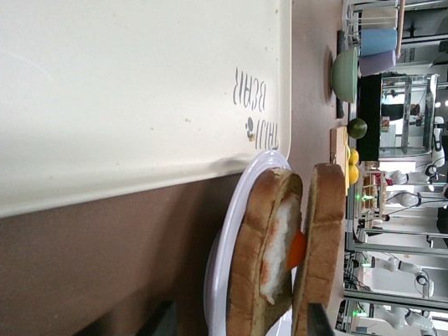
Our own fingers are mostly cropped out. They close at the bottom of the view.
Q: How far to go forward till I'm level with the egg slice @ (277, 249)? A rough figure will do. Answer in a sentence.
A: Along the gripper's pointing direction, the egg slice @ (277, 249) lies ahead of the fingertips by 0.08 meters.
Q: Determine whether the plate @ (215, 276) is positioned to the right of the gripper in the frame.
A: no
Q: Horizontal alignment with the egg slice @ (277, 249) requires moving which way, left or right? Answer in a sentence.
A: With respect to the fingers, the egg slice @ (277, 249) is located on the right.
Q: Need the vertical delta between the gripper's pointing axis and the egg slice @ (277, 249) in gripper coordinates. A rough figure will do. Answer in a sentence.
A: The vertical component of the egg slice @ (277, 249)'s offset from the gripper axis, in the wrist image, is 0.02 meters up.
